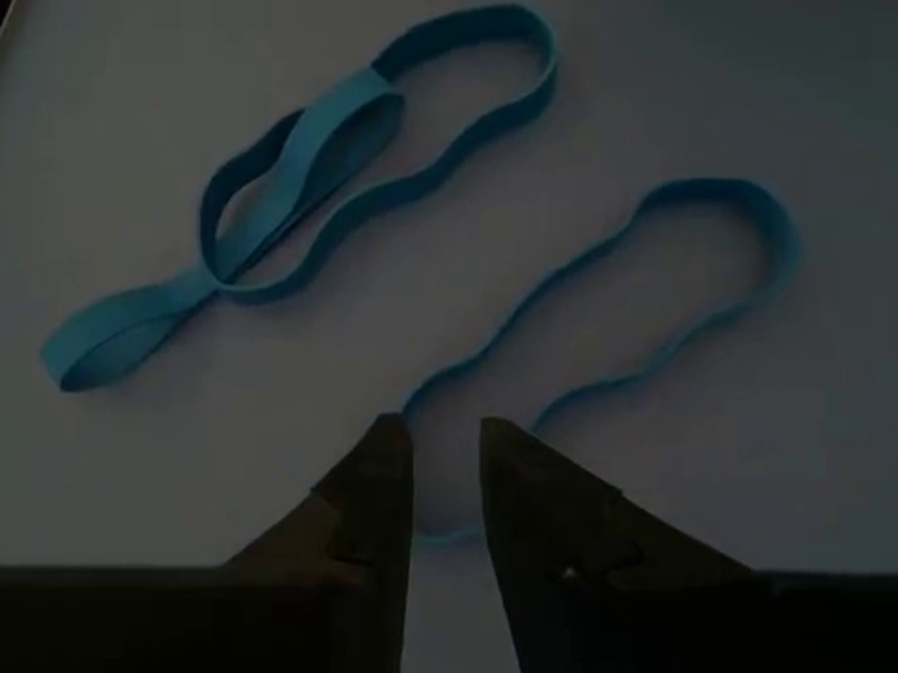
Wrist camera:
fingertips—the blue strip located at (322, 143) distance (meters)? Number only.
0.134

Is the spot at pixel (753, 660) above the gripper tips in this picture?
no

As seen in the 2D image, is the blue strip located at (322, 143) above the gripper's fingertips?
yes

